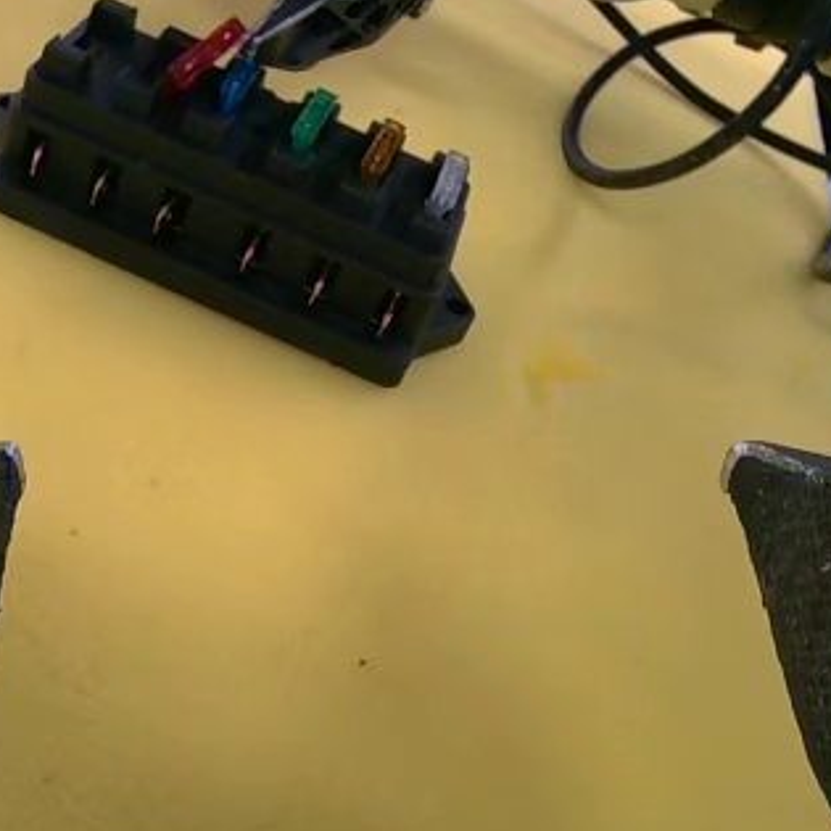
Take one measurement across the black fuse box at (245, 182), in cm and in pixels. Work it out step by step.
Actual span ≈ 4.6 cm
Edge pixels: (192, 297), (283, 101)
Span in pixels = √((283 - 192)² + (297 - 101)²) = 216 px
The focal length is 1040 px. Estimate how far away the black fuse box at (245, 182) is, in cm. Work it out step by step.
Distance from the camera = focal length × actual span / span in pixels = 1040 × 4.6 / 216 = 22.1 cm
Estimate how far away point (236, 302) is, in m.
0.218
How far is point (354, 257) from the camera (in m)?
0.211
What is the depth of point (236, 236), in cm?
21.5
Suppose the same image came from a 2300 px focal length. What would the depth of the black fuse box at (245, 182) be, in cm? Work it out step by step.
Distance from the camera = focal length × actual span / span in pixels = 2300 × 4.6 / 216 = 49.0 cm
